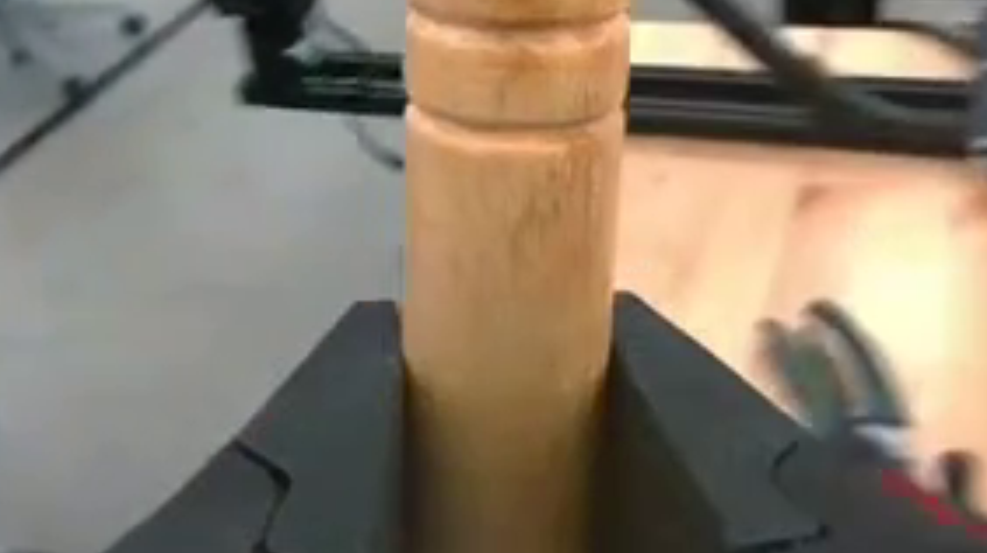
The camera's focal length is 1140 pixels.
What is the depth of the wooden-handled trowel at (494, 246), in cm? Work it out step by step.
Physical size ≈ 1.5 cm
Opposite edges: (406, 244), (612, 249)
Size in pixels = √((612 − 406)² + (249 − 244)²) = 206 px
Distance = focal length × physical size ÷ size in pixels = 1140 × 1.5 ÷ 206 = 8.3 cm
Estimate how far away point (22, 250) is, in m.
2.44
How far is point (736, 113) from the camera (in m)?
0.82
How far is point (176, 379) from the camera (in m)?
1.98
